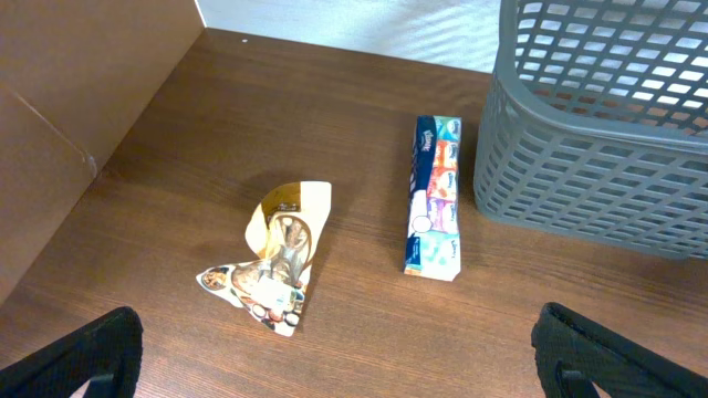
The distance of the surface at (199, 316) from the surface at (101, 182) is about 31.2 centimetres.
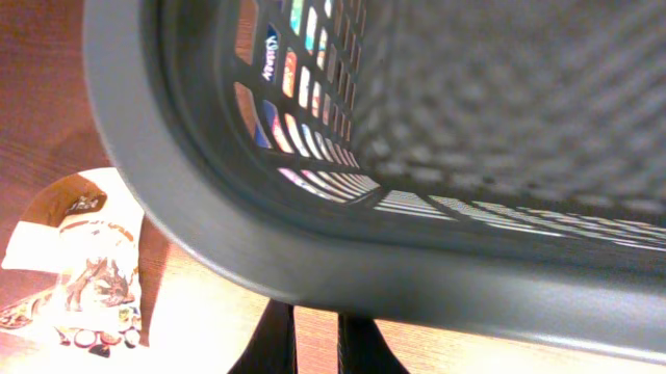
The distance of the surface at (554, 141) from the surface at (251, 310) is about 33.9 centimetres.
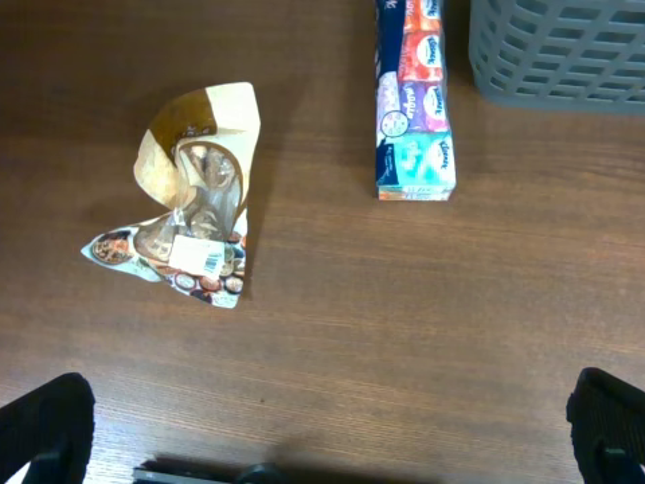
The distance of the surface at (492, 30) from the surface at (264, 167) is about 25.7 centimetres.
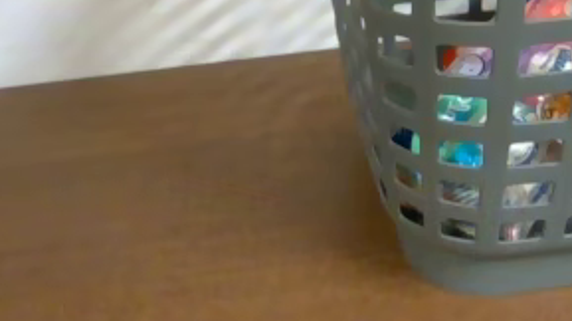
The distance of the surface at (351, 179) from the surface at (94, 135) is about 21.8 centimetres.
